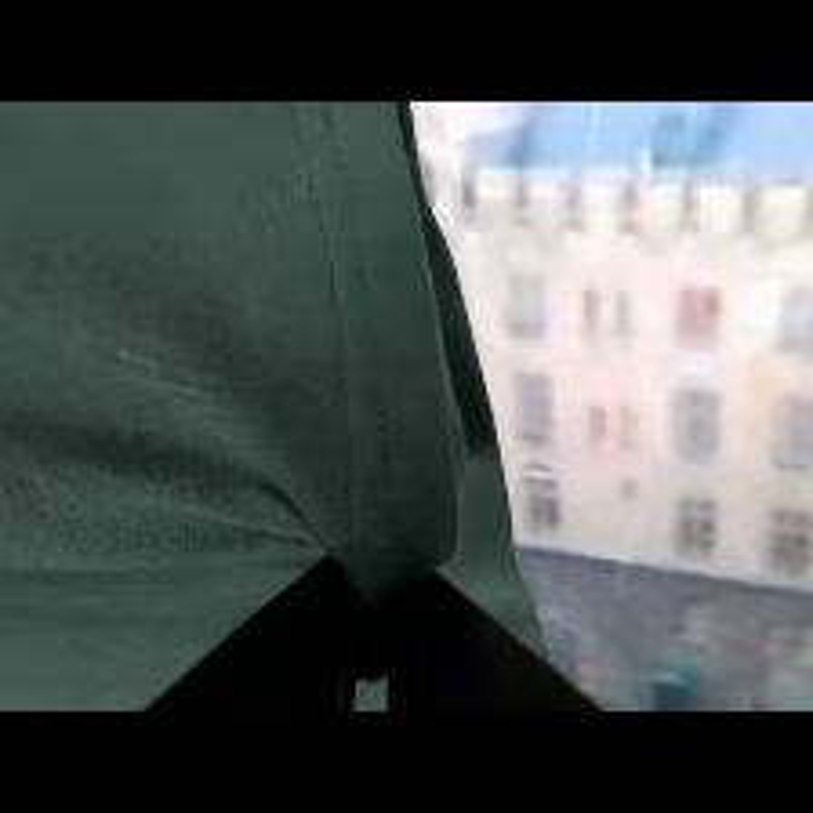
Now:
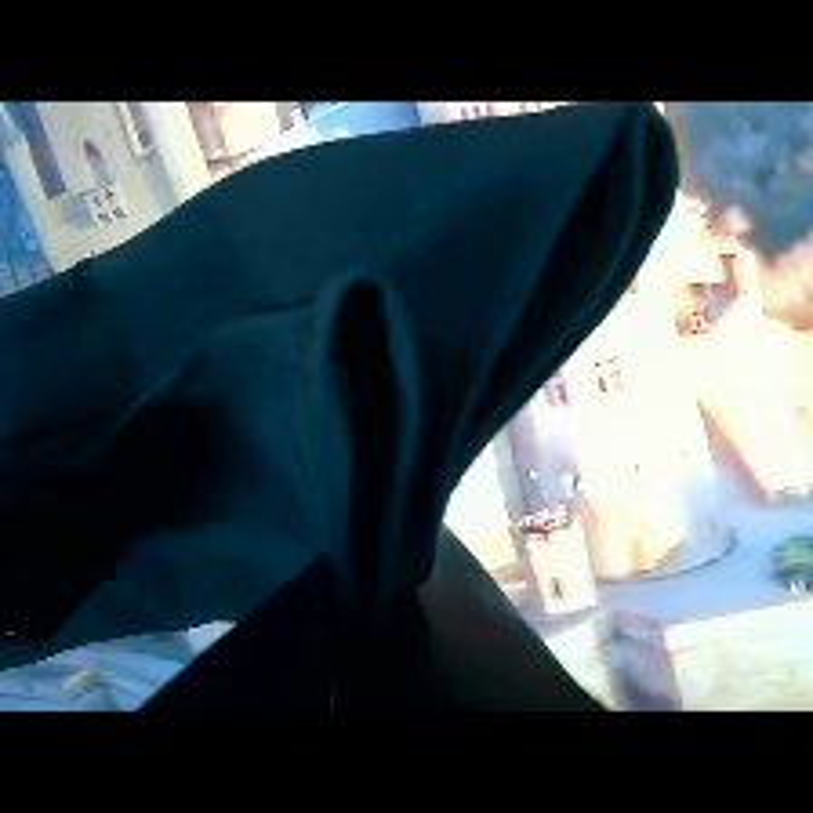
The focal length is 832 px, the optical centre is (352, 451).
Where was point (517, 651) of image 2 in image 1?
on the gripper
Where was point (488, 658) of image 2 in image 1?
on the gripper
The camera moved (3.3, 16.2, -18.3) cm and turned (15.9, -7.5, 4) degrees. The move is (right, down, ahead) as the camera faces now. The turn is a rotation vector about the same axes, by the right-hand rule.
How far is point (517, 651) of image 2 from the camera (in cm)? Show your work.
In image 1: it moves with the camera, so can't triangulate
Depth by eye ≈ 11.7 cm
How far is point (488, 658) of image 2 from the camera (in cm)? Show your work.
In image 1: it moves with the camera, so can't triangulate
Depth by eye ≈ 11.3 cm
